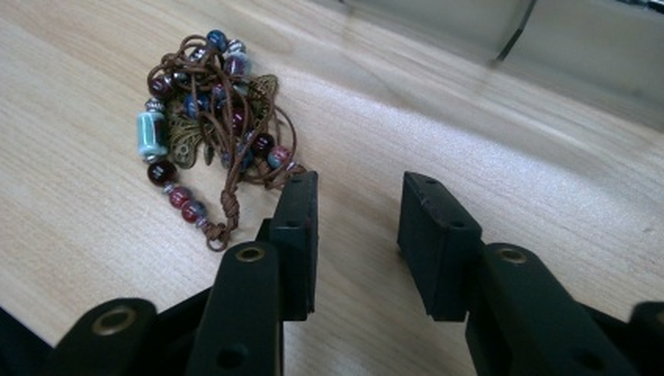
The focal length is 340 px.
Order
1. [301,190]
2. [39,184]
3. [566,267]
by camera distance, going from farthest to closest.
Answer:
[39,184] → [566,267] → [301,190]

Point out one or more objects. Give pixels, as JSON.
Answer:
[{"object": "beaded bracelet", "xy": [207, 124]}]

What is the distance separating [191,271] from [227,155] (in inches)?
1.66

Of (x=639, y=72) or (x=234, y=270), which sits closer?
(x=234, y=270)

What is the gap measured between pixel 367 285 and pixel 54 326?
11.0 centimetres

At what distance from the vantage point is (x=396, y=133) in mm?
121

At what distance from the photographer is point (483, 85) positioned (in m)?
0.122

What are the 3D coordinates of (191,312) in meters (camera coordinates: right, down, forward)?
(-0.026, 0.024, 0.064)

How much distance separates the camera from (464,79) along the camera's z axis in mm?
123

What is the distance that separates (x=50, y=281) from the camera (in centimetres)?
12.2

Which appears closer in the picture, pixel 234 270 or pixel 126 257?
pixel 234 270

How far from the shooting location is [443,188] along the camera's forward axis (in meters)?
0.087

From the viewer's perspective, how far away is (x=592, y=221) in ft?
0.358

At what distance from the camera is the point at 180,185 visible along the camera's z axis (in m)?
0.124

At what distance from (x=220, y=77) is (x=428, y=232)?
0.274 feet

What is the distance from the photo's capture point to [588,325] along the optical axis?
0.168ft

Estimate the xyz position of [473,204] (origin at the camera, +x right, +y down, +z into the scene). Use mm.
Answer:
(48, 6, 113)

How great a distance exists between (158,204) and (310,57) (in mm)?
79
